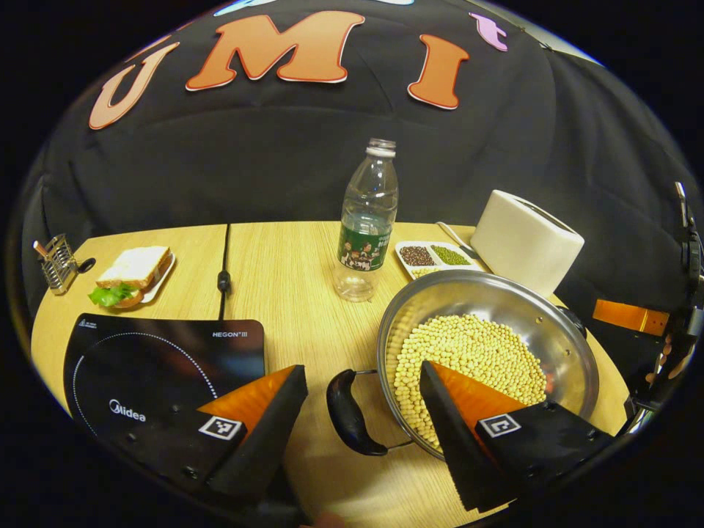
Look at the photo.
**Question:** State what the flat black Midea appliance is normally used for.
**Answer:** It is normally used for heating pots and pans to cook food.

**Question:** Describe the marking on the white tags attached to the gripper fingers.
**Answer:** Black-and-white square fiducial patterns

**Question:** Looking at this photo, would you say point (490, 302) is nearer to the camera than point (242, 270)? Format: JSON
**Answer:** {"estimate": true}

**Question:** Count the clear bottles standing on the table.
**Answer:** There is one clear bottle on the table.

**Question:** Which has the larger distance to the camera, point (474, 199) or the wooden table located at (298, 279)? Format: JSON
**Answer:** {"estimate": "point (474, 199)"}

